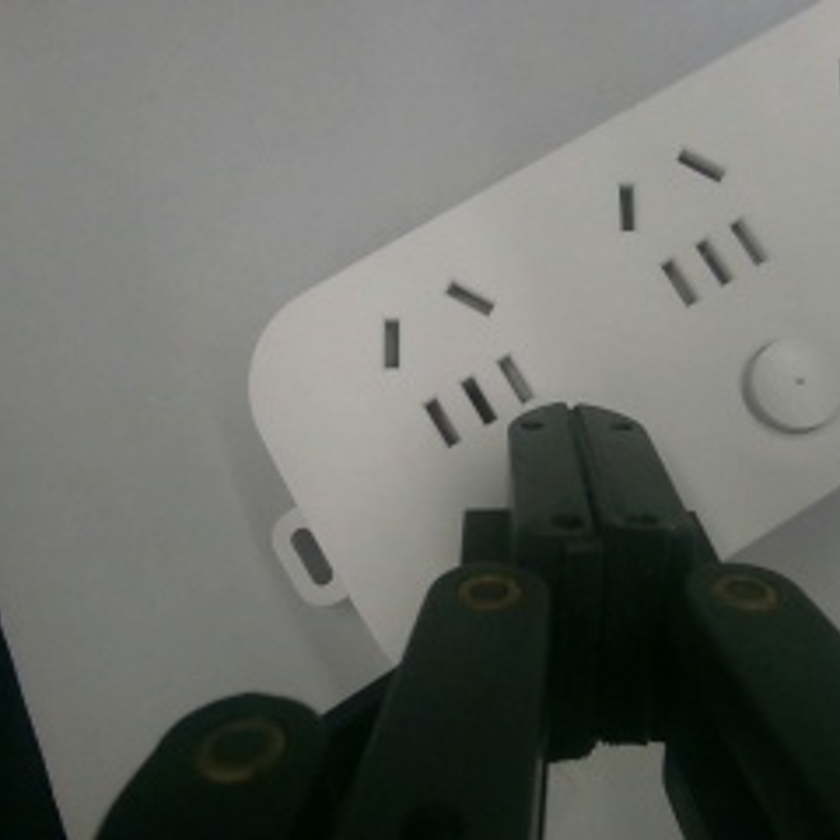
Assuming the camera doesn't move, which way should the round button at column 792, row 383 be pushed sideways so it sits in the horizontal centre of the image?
left

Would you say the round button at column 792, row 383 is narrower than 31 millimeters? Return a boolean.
True

